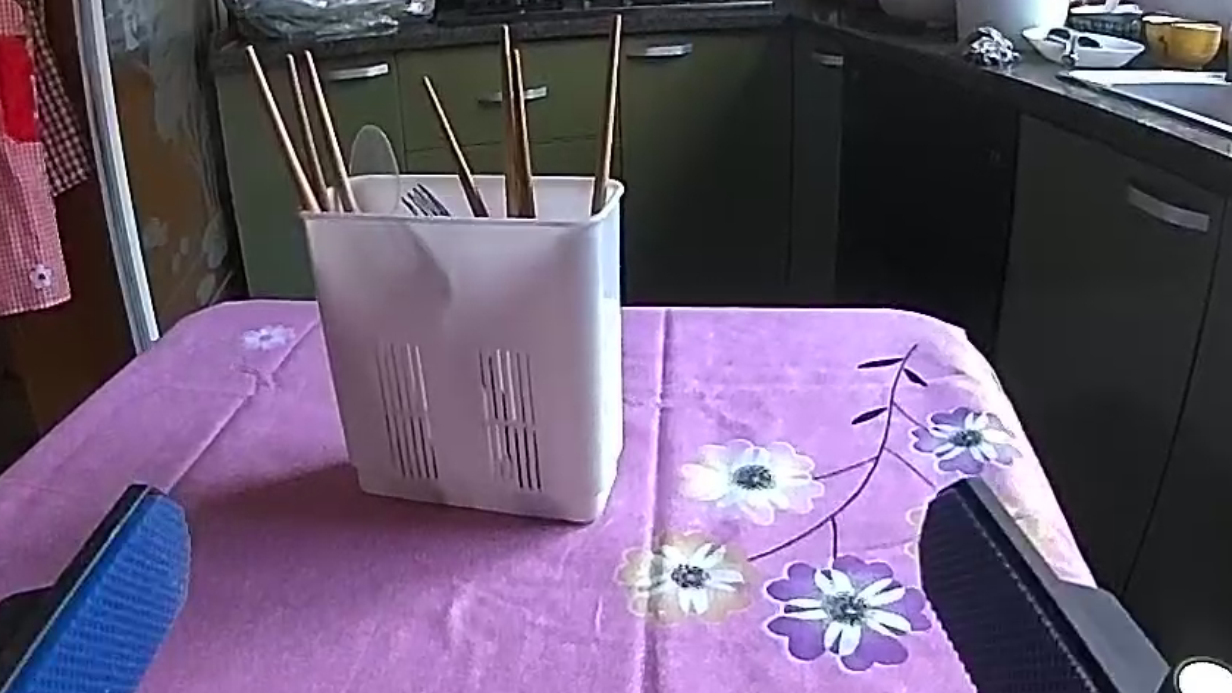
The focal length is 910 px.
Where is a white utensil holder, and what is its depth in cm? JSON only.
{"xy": [473, 344], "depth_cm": 40.1}
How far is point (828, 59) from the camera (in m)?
1.717
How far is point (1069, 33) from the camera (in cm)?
123.0
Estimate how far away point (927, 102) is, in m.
1.340
